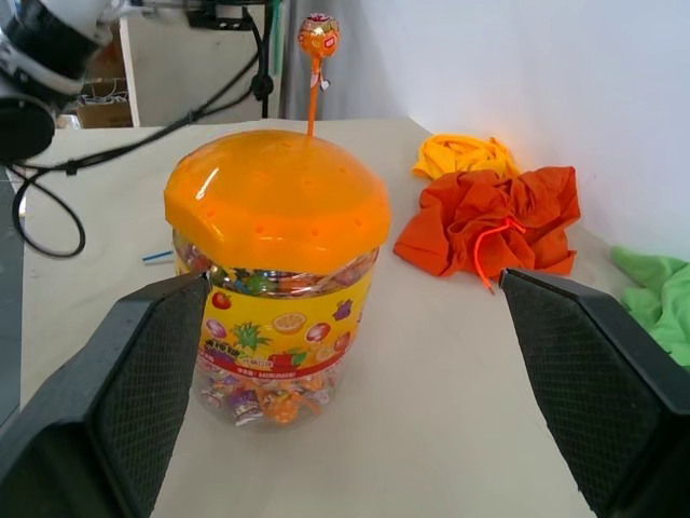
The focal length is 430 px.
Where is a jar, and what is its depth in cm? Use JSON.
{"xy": [276, 213], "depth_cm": 23.1}
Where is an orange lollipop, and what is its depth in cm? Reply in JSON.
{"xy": [319, 31], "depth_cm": 21.5}
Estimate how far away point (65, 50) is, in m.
0.304
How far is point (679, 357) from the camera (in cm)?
45.5
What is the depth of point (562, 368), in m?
0.077
